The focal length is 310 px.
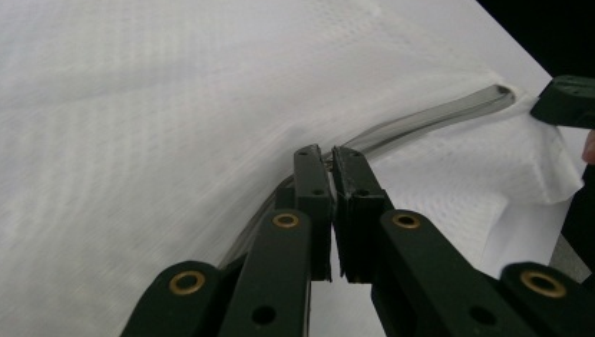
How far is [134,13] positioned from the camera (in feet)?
0.540

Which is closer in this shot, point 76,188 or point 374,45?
point 76,188

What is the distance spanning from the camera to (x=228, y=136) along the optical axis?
0.514ft

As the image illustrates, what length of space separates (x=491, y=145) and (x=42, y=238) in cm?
23.7

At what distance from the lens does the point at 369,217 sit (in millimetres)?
79

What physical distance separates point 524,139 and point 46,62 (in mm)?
266

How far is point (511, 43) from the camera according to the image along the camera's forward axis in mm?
383

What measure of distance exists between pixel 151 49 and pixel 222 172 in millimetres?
79

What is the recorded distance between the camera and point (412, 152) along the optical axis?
18.8 centimetres

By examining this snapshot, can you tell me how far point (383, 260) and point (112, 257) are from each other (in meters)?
0.100

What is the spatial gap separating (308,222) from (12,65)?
0.475 feet

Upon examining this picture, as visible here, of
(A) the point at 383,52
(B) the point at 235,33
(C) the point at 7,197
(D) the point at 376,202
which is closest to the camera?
(D) the point at 376,202

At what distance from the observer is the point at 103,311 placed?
0.110 metres

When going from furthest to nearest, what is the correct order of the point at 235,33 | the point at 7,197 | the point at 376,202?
the point at 235,33
the point at 7,197
the point at 376,202

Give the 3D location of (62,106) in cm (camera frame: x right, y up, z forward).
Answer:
(-10.4, 2.7, 13.5)

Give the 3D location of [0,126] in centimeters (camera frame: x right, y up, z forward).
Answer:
(-11.3, 1.6, 11.7)

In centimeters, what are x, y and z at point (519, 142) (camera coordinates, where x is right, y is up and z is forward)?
(14.3, 1.7, 20.0)

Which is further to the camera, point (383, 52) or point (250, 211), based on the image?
point (383, 52)

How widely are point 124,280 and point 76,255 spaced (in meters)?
0.022

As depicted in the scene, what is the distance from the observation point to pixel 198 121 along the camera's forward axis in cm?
15.6

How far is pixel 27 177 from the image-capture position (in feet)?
0.386

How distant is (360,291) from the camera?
15.0 cm

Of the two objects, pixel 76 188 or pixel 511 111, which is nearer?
pixel 76 188
